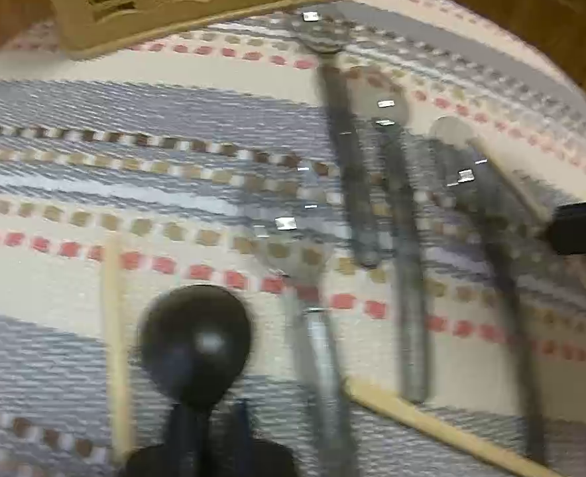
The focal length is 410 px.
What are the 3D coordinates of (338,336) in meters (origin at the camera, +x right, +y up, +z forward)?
(0.016, -0.032, 0.132)

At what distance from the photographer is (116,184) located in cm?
14.5

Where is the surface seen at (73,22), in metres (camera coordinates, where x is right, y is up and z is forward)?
(-0.098, 0.112, 0.159)

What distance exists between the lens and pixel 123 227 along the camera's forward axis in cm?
13.7

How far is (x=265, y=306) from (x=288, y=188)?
0.158ft

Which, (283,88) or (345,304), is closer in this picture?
(345,304)

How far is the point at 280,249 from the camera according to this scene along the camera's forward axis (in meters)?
0.143

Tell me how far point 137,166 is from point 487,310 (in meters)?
0.148

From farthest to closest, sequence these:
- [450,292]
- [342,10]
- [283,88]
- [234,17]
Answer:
[342,10] → [234,17] → [283,88] → [450,292]

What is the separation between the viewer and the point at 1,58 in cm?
17.3

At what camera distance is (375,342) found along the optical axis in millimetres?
134

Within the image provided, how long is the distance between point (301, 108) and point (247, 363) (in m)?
0.114

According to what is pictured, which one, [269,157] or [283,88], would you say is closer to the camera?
[269,157]

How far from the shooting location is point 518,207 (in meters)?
0.178

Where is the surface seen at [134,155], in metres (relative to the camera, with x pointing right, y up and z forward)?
(-0.061, 0.035, 0.153)

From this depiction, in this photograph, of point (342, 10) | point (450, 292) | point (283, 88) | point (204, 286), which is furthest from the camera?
point (342, 10)

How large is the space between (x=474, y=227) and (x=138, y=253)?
5.38 inches

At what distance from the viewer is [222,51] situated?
19.1 centimetres

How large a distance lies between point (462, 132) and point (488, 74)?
0.248 ft

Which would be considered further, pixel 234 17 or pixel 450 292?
pixel 234 17

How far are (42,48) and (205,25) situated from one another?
3.57 inches

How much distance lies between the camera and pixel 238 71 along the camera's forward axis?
0.184 meters

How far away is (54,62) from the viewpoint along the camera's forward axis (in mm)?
175
